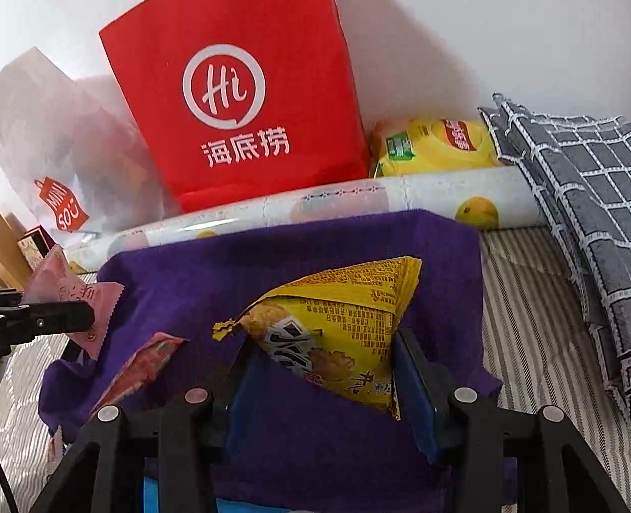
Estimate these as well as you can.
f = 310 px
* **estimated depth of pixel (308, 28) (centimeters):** 19.2
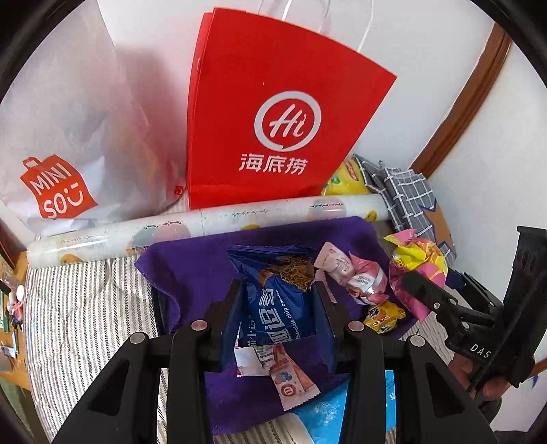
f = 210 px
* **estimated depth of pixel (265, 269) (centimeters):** 11.6
